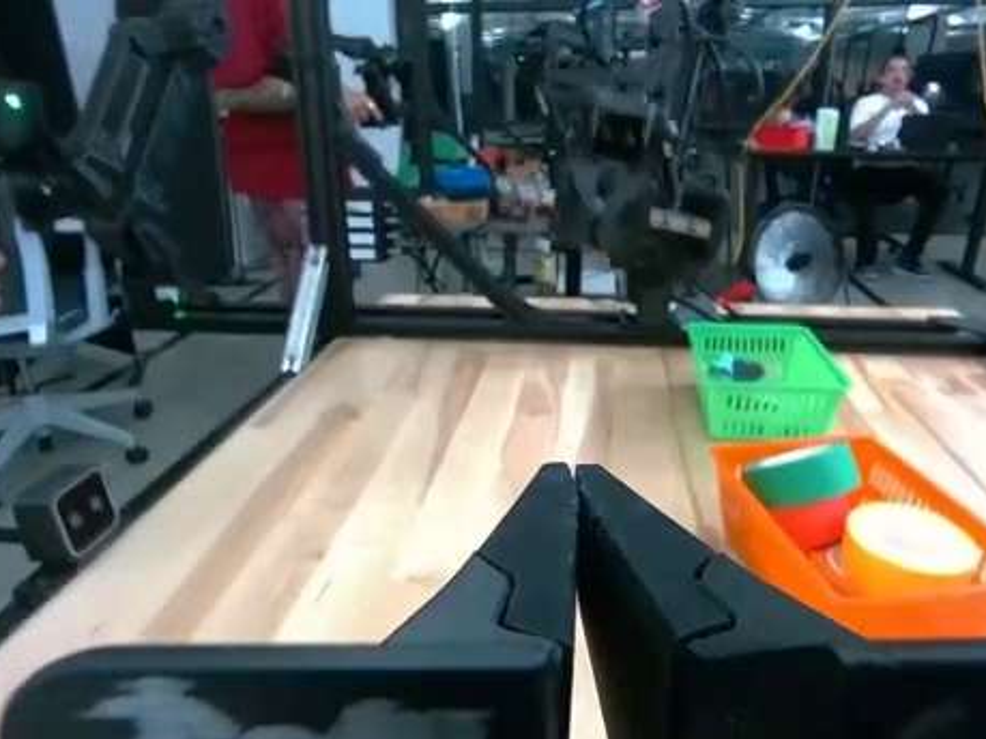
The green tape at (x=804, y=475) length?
I'd say 5.9 cm.
